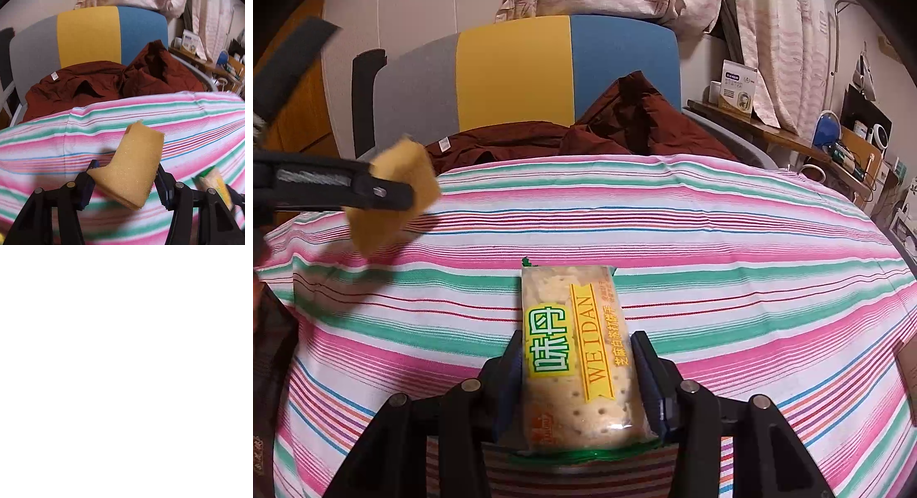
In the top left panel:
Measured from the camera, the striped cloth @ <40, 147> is 17.4 cm away.
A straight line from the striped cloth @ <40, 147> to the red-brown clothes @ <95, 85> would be 47.9 cm long.
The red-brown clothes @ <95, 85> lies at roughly 58.6 cm from the camera.
